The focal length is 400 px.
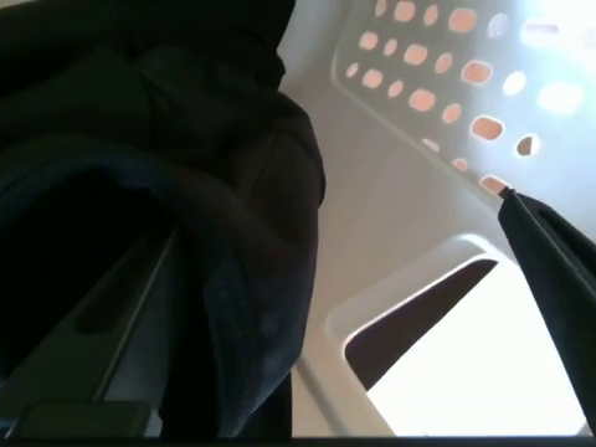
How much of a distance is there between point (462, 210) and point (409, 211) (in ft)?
0.12

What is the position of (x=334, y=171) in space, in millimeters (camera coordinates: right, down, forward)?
(31, -43, 338)

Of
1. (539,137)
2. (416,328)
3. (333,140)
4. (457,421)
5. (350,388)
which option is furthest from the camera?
(416,328)

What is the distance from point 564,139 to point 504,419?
454 mm

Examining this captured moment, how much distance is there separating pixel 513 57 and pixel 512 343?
46.1 centimetres

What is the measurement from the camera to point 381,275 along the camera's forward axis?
0.26 metres

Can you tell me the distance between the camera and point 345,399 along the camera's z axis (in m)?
0.19

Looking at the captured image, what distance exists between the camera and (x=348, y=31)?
410 millimetres

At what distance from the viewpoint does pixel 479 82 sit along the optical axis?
0.31 meters

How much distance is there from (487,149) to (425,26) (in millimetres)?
135

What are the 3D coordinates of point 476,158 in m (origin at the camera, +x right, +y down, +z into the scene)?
(0.134, -0.049, 0.296)

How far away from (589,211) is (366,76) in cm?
23.5

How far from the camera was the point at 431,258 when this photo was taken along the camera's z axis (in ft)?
0.86

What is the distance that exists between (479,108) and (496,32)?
0.195ft

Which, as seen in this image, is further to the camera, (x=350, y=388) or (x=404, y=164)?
(x=404, y=164)

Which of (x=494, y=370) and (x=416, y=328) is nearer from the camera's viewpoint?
(x=494, y=370)

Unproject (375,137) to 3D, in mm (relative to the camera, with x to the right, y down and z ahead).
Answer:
(68, -75, 351)

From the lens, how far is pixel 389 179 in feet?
1.03

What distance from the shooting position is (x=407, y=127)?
347 millimetres

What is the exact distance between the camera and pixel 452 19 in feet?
1.09

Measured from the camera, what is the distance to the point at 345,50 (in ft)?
1.35

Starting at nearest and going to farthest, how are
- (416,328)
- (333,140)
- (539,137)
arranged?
1. (539,137)
2. (333,140)
3. (416,328)

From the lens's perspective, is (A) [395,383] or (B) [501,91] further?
(A) [395,383]
